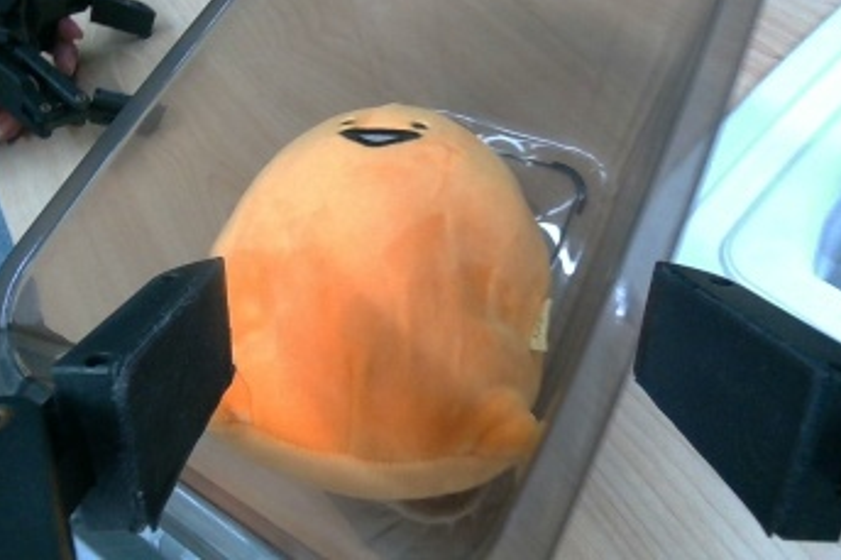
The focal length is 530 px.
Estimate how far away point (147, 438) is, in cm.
7.0
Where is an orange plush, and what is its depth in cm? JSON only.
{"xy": [380, 245], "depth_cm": 15.3}
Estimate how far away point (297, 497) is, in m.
0.230
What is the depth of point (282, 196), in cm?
17.4
